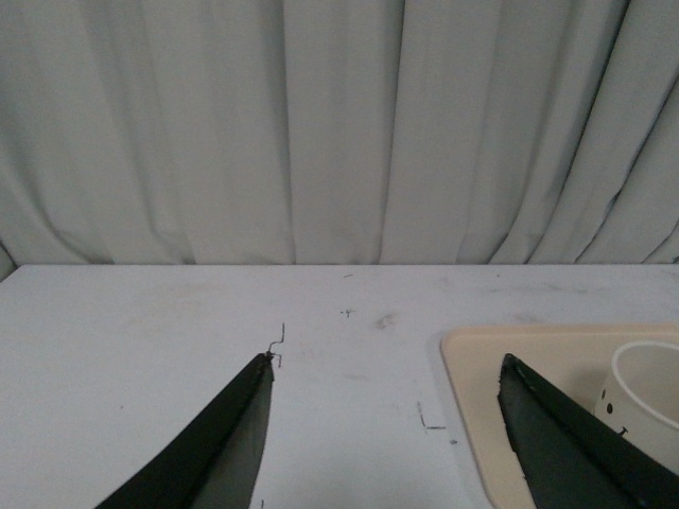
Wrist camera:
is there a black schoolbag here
Nope.
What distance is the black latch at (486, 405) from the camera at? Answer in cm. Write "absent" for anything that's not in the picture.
absent
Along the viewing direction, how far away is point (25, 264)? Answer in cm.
It's 61.4 cm away.
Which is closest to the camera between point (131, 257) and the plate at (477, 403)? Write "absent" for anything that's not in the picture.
I'd say the plate at (477, 403).
